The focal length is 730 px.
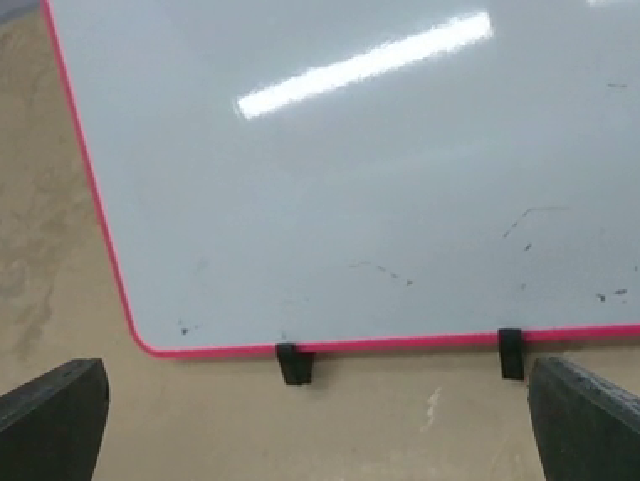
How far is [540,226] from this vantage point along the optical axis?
0.40 m

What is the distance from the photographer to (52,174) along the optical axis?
0.72 meters

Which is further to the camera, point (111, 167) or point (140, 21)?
point (111, 167)

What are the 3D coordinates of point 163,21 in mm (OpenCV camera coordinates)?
(-101, -142, 474)

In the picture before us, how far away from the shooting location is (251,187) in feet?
1.56

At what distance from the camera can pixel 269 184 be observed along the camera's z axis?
0.47 m

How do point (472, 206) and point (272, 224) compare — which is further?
point (272, 224)

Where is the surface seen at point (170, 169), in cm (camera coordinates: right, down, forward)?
(-10.3, -4.9, 50.3)

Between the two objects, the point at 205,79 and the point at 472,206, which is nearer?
the point at 472,206

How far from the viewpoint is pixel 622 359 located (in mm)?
414

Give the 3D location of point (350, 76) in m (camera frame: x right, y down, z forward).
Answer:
(0.017, -0.095, 0.426)

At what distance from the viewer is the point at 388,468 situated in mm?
460

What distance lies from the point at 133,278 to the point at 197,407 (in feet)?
0.35

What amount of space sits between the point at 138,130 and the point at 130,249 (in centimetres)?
9.0

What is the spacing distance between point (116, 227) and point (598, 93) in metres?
0.34

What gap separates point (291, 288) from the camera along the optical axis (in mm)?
480

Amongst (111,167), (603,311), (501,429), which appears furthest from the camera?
(111,167)

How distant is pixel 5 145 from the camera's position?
30.74 inches

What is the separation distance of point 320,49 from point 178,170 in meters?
0.14

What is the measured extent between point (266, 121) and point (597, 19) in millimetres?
200

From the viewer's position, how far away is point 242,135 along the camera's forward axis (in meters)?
0.47

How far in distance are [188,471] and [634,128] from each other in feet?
1.24

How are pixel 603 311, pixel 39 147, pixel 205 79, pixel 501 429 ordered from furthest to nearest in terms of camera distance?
pixel 39 147 > pixel 205 79 > pixel 501 429 > pixel 603 311
